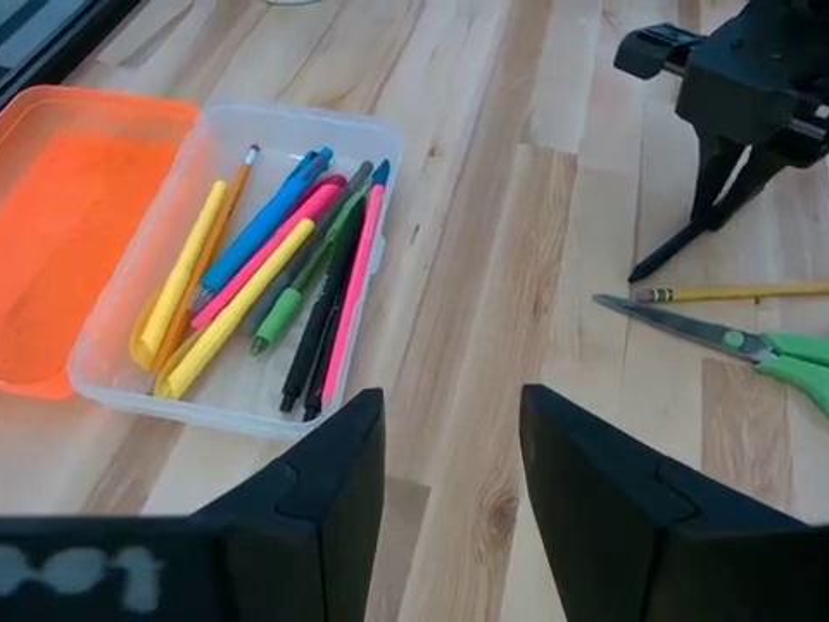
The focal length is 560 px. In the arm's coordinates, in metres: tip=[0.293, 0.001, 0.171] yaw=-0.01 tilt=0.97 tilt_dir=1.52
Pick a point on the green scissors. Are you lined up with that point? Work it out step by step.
Green scissors: at (816, 363)
Going straight down, the gripper lands at: (411, 585)
Offset right in the picture ≈ 0.228 m
Offset up in the picture ≈ 0.111 m
Picture right, in the arm's axes = (cos(yaw), sin(yaw)) = (cos(-0.01), sin(-0.01)) = (1.000, -0.010)
Picture up, in the arm's axes = (-sin(yaw), cos(yaw)) = (0.010, 1.000)
Move = offset right · picture right + offset up · picture up = 0.228 · (1.000, -0.010) + 0.111 · (0.010, 1.000) = (0.229, 0.109) m
New position = tip + move = (0.293, 0.001) + (0.229, 0.109) = (0.522, 0.110) m
Distance to move = √(0.229² + 0.109²) = 0.254 m
Lined up (within 0.02 m)? 0.254 ≥ 0.02, so no
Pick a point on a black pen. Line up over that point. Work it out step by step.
Black pen: at (353, 225)
Going straight down, the gripper lands at: (411, 585)
Offset right in the picture ≈ -0.036 m
Offset up in the picture ≈ 0.198 m
Picture right, in the arm's axes = (cos(yaw), sin(yaw)) = (cos(-0.01), sin(-0.01)) = (1.000, -0.010)
Picture up, in the arm's axes = (-sin(yaw), cos(yaw)) = (0.010, 1.000)
Move = offset right · picture right + offset up · picture up = -0.036 · (1.000, -0.010) + 0.198 · (0.010, 1.000) = (-0.034, 0.198) m
New position = tip + move = (0.293, 0.001) + (-0.034, 0.198) = (0.259, 0.199) m
Distance to move = √((-0.034)² + 0.198²) = 0.201 m
Already lined up (within 0.02 m)? 0.201 ≥ 0.02, so no
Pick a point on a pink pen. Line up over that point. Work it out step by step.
Pink pen: at (313, 206)
Going straight down, the gripper lands at: (411, 585)
Offset right in the picture ≈ -0.062 m
Offset up in the picture ≈ 0.210 m
Picture right, in the arm's axes = (cos(yaw), sin(yaw)) = (cos(-0.01), sin(-0.01)) = (1.000, -0.010)
Picture up, in the arm's axes = (-sin(yaw), cos(yaw)) = (0.010, 1.000)
Move = offset right · picture right + offset up · picture up = -0.062 · (1.000, -0.010) + 0.210 · (0.010, 1.000) = (-0.060, 0.211) m
New position = tip + move = (0.293, 0.001) + (-0.060, 0.211) = (0.233, 0.212) m
Distance to move = √((-0.060)² + 0.211²) = 0.219 m
Already lined up (within 0.02 m)? 0.219 ≥ 0.02, so no
